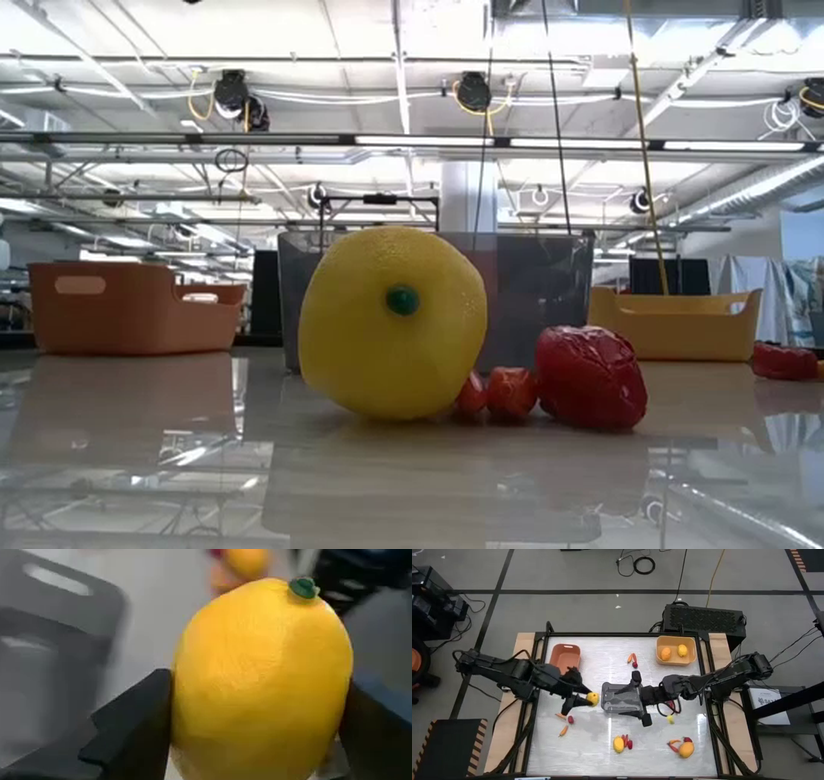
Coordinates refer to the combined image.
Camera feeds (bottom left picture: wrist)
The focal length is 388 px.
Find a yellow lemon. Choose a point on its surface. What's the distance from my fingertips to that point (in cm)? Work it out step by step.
Where the fingertips would meet: at (249, 691), depth ~ 11.0 cm
Yellow lemon: at (261, 691), depth ~ 8.5 cm
Ahead = object depth - fingertip depth = 8.5 - 11.0 = -2.5 cm
Right of the fingertips ~ 0.0 cm
Down from the fingertips ~ -0.4 cm
Distance = sqrt(ahead**2 + right**2 + down**2) = sqrt((-2.5)**2 + 0.0**2 + (-0.4)**2) = 2.5 cm
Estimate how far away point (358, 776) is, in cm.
8.8
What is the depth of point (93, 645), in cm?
41.9
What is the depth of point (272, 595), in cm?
9.3
